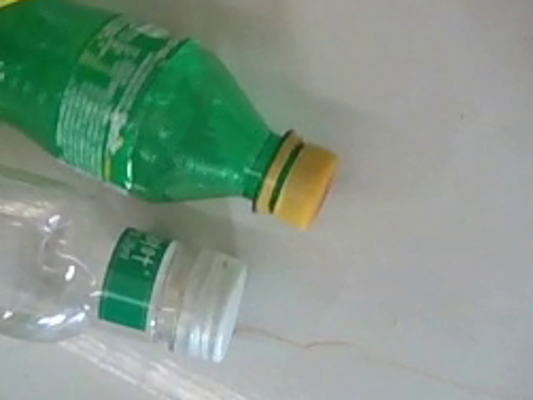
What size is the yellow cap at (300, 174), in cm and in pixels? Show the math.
True size ≈ 3.0 cm
Edge pixels: (278, 220), (316, 144)
Apparent size = √((316 − 278)² + (220 − 144)²) = 85 px
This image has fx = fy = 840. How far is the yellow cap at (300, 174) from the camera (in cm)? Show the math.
Distance = focal length × true size / apparent size = 840 × 3.0 / 85 = 29.6 cm
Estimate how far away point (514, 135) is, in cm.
30.3
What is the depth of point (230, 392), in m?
0.333
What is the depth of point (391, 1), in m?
0.320
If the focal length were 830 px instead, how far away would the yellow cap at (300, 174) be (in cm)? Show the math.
Distance = focal length × true size / apparent size = 830 × 3.0 / 85 = 29.3 cm
